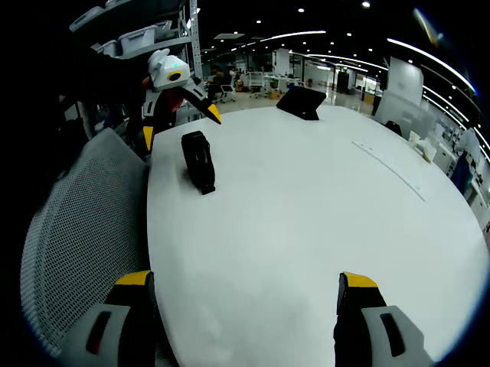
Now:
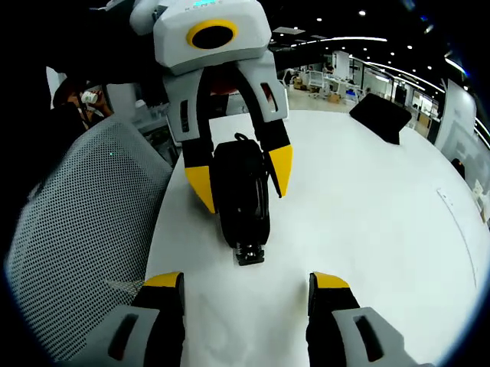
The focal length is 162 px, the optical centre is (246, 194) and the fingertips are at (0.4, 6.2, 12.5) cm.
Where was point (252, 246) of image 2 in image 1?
[208, 185]
